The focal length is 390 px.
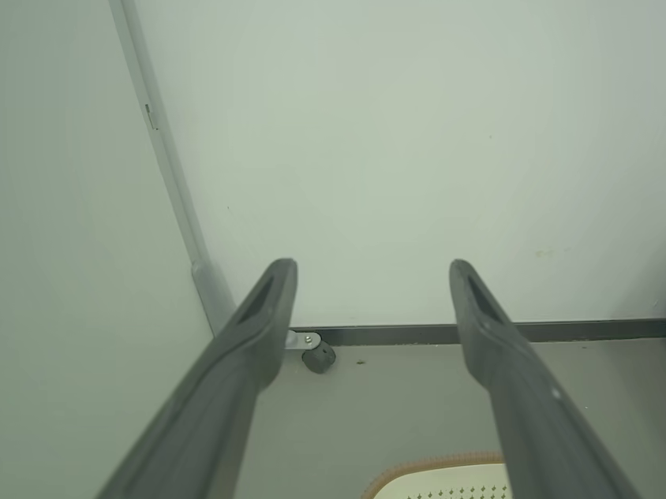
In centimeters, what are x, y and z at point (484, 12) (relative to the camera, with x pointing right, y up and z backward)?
(21.1, 33.0, -51.4)

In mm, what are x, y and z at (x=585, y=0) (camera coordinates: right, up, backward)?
(343, 341, -485)

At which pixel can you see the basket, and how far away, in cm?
(440, 489), 45.1 cm

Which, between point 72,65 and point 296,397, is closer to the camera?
point 72,65

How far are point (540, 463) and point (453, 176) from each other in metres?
0.612

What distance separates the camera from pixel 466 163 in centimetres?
62.0

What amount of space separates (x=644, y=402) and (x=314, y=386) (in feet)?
1.978

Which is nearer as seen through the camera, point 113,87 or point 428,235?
point 113,87

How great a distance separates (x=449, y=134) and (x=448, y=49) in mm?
123

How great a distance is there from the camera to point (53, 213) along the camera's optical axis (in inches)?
18.37

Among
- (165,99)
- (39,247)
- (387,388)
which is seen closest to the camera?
(39,247)

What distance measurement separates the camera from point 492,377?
9.7 centimetres

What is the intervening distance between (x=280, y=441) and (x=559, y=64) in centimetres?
74.5

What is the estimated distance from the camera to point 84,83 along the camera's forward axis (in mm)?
513

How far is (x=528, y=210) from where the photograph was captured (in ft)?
2.110

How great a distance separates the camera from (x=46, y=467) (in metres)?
0.440

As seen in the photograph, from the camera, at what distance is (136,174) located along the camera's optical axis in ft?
1.981

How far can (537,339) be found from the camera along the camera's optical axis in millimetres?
766
